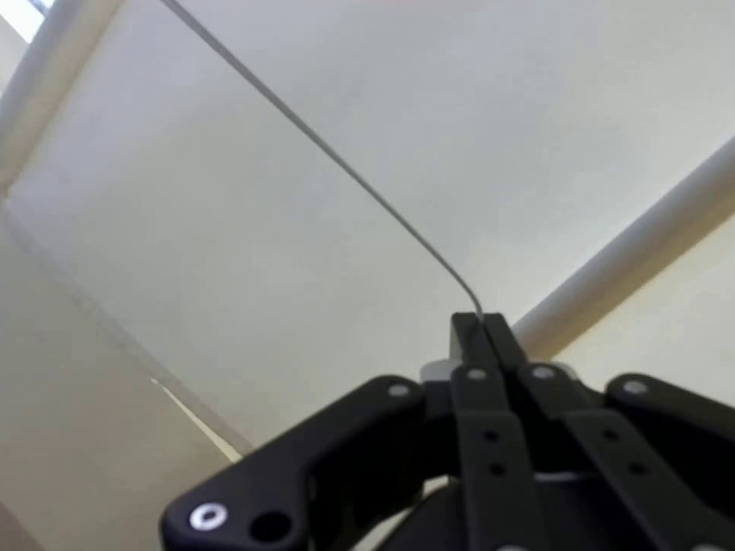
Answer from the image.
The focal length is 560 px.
Prompt: How much distance separates the camera from the surface at (87, 115)?
Response: roughly 0.260m

Prompt: How far is the surface at (728, 39) from the surface at (182, 221)?
Response: roughly 0.224m

Prompt: Depth-wise, which is further back, the surface at (340, 91) or the surface at (182, 221)?
Response: the surface at (182, 221)

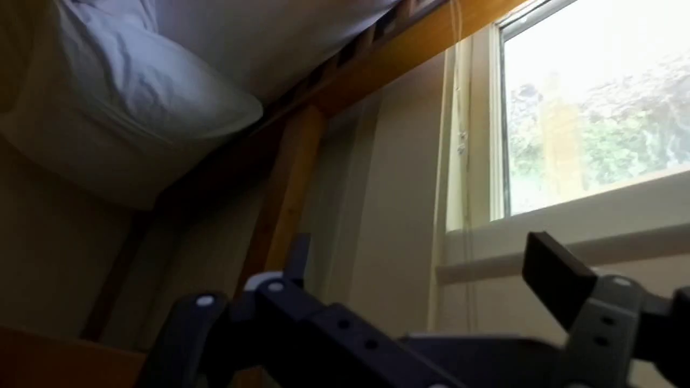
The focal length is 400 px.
Prompt: How much distance separates the camera from the surface at (528, 347)?
Response: roughly 0.092m

Prompt: How far is the surface at (307, 78) from the surface at (107, 305)?
Response: roughly 1.110m

Prompt: Depth-wise, which is further back, the surface at (107, 305) or the surface at (408, 156)?
Response: the surface at (107, 305)

